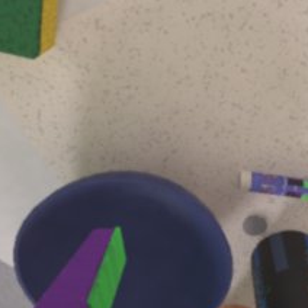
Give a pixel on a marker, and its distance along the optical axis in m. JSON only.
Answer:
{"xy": [285, 186], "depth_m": 0.318}

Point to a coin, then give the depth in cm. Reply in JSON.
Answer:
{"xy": [255, 224], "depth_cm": 35.3}

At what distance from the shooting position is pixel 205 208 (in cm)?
29.1

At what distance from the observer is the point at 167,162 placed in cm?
33.7

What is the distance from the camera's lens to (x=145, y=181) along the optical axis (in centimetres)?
28.1

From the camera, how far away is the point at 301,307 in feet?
0.904

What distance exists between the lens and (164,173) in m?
0.342

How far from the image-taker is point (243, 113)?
1.018 ft

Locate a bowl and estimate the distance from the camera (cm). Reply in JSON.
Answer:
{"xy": [157, 247], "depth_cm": 37.3}

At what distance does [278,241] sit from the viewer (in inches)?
13.37

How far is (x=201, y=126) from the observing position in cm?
32.0
